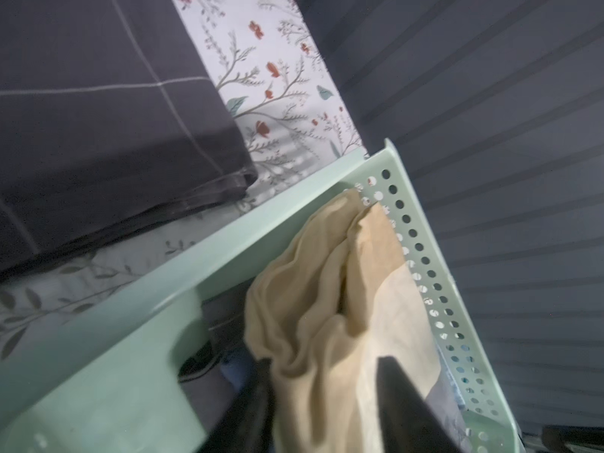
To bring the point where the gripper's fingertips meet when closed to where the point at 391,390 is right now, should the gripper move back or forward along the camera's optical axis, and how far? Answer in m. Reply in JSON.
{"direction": "back", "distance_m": 0.019}

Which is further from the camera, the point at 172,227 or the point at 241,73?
the point at 241,73

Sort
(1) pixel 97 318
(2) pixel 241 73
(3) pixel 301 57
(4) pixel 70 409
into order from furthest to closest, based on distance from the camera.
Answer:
1. (3) pixel 301 57
2. (2) pixel 241 73
3. (4) pixel 70 409
4. (1) pixel 97 318

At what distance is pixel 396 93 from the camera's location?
360 mm

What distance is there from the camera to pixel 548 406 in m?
0.448

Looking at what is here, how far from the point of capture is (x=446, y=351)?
0.270 m

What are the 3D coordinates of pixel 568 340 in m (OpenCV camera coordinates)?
(0.431, 0.173, 0.374)

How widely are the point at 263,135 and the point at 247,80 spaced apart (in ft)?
0.165

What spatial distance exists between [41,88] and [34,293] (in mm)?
90

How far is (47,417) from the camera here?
11.5 cm

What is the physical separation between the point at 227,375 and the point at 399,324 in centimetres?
13.0

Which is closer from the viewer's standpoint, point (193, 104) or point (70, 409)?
point (70, 409)

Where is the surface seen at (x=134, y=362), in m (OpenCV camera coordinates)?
(-0.085, 0.065, 0.137)

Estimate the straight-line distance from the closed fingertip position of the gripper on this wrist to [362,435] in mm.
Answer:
45

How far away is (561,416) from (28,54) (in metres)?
0.811

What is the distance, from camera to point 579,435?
14.7cm

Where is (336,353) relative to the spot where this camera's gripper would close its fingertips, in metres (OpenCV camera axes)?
(0.008, 0.003, 0.017)

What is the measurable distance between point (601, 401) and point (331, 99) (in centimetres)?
64.1

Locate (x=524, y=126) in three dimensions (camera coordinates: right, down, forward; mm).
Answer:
(277, -117, 292)

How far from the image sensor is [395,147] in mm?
395

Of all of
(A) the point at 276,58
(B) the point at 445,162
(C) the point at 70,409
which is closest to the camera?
(C) the point at 70,409

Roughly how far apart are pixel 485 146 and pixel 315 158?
0.243 metres

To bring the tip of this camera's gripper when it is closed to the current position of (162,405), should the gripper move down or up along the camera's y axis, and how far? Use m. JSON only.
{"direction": "down", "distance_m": 0.038}

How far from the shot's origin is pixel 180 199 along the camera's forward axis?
157 mm

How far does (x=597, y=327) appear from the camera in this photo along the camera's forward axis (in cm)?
34.3

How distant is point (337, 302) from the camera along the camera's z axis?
0.134 meters
